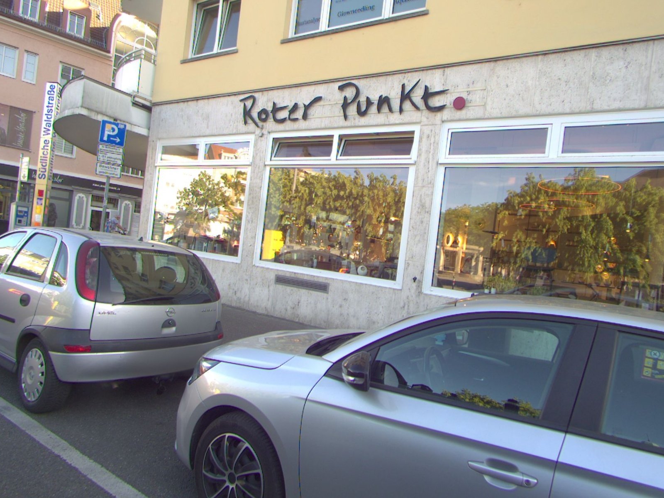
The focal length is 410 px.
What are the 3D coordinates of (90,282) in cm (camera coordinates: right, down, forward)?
(-194, 26, 338)

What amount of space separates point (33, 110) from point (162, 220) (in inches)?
740

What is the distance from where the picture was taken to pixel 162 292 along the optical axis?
3.68m

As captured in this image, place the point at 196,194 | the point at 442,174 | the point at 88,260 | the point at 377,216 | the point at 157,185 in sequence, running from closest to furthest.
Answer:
the point at 88,260 < the point at 442,174 < the point at 157,185 < the point at 196,194 < the point at 377,216

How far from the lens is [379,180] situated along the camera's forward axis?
12.3 m

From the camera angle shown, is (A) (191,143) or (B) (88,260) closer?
(B) (88,260)

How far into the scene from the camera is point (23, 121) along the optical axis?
2318cm

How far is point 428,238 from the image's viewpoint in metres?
6.34

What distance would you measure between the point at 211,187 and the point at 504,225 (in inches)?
528

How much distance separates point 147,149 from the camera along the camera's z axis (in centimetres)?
1191

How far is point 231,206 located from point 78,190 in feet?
46.3

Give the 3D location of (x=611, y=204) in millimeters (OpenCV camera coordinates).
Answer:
(8416, -1294, 11970)

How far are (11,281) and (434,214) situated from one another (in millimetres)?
5227

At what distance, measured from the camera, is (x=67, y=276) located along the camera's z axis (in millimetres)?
3309

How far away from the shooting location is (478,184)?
11.3 metres

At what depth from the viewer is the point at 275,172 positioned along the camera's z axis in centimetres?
859

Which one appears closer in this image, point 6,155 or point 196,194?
point 196,194

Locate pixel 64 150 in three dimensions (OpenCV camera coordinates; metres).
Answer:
(-15.41, -5.44, 24.58)

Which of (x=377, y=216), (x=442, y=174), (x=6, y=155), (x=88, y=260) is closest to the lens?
(x=88, y=260)

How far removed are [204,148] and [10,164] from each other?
19.8 m

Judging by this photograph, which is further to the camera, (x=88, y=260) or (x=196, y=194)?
(x=196, y=194)

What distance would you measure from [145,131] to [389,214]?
7.19 meters

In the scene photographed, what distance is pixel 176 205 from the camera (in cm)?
1095
